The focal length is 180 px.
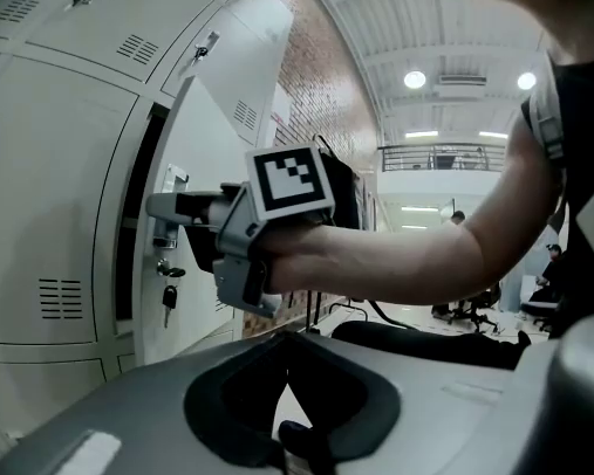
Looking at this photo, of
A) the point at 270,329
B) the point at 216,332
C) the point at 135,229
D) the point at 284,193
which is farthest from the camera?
the point at 270,329

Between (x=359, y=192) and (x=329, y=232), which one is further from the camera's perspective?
(x=359, y=192)

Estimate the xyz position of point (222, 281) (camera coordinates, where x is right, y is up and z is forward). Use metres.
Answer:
(-0.070, -0.040, 0.154)

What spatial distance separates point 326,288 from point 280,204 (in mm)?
86

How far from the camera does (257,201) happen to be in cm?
13.4

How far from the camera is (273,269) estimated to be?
159 mm

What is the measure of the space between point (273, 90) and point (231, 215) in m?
0.588

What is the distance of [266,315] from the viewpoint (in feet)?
0.536

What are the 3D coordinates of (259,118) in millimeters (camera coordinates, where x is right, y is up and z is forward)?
(-104, 338, 448)

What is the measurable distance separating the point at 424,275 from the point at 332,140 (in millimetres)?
2124

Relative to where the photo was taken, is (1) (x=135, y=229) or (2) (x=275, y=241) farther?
(1) (x=135, y=229)

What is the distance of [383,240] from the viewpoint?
0.159 m

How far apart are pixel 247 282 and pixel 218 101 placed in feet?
1.397

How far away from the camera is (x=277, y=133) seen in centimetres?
116.0

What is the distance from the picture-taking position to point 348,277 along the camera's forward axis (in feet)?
0.497

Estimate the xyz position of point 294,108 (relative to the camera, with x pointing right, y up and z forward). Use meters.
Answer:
(-0.017, 1.086, 1.314)

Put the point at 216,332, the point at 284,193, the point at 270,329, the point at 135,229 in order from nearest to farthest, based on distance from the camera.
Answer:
the point at 284,193 → the point at 135,229 → the point at 216,332 → the point at 270,329

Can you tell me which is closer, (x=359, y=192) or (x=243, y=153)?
(x=243, y=153)

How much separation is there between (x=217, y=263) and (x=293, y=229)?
78 millimetres

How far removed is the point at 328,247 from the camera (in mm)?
151

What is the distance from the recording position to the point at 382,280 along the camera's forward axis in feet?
0.501

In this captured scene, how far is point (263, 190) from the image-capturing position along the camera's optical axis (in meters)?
0.137
